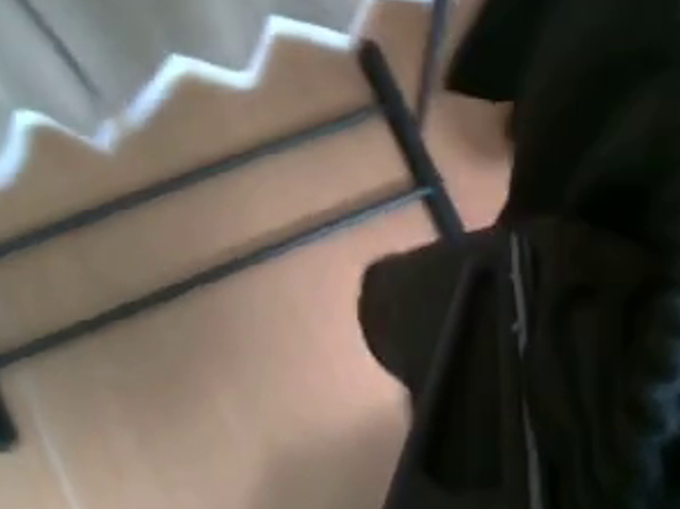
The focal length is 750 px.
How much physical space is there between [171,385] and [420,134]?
0.563m

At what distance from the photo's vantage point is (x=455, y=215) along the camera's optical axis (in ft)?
4.116

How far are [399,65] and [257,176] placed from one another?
316 millimetres

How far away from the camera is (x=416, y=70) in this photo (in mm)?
1340

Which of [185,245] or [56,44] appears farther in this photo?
[185,245]

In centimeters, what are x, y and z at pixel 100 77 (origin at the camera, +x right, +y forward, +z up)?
(-33.8, 120.2, 25.7)

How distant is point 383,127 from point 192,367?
504 millimetres

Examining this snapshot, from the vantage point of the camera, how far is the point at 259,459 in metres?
1.172

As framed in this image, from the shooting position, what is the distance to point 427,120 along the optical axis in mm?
1320

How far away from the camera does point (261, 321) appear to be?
4.054 feet

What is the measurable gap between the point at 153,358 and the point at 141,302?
90 millimetres

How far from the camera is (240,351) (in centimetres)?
122.3

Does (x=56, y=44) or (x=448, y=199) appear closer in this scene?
(x=56, y=44)

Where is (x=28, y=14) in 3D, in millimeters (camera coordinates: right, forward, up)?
(-361, 1004, 285)

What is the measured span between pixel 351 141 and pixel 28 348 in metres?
0.592

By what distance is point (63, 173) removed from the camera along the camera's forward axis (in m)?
1.310

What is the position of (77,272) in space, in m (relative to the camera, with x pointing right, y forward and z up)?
(-0.395, 1.265, -0.031)

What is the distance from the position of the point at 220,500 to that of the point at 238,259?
14.74 inches

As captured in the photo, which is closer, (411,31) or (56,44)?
(56,44)

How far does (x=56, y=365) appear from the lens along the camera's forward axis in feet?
4.023

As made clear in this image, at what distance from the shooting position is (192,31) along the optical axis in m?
1.222
